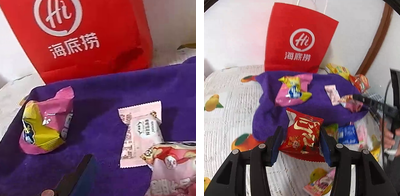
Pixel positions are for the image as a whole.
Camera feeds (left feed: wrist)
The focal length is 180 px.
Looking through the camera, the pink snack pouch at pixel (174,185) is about 11.1 centimeters away.
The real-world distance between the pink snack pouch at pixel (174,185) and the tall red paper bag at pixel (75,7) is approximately 25.4 centimeters.
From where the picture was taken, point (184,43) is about 35.5 centimeters away.
